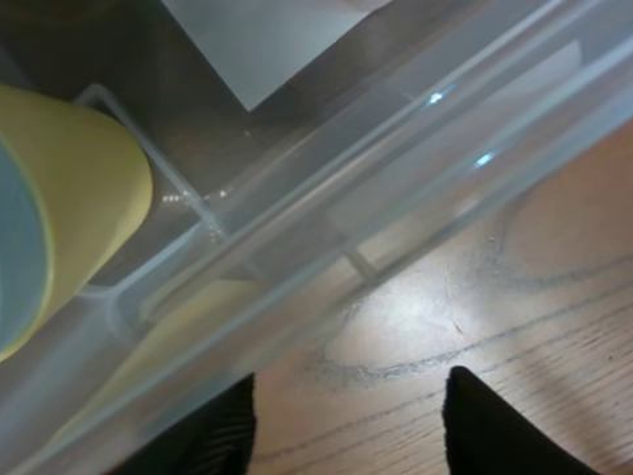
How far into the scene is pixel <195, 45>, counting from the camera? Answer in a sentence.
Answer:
Seen from the camera, pixel <195, 45> lies at a depth of 17.4cm.
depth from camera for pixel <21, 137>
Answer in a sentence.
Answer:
Measured from the camera, pixel <21, 137> is 9.7cm away.
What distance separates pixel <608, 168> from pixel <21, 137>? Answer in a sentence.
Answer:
The distance from pixel <608, 168> to pixel <21, 137> is 21.0cm.
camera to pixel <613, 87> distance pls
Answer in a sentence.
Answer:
Pixel <613, 87> lies at roughly 16.8cm from the camera.
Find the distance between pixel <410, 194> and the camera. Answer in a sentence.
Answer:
Relative to the camera, pixel <410, 194> sits at a depth of 18.5cm.
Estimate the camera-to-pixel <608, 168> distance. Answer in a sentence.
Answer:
Pixel <608, 168> has a depth from the camera of 18.0cm.
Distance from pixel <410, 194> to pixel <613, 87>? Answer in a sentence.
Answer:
From pixel <613, 87> to pixel <410, 194> it is 9.3cm.
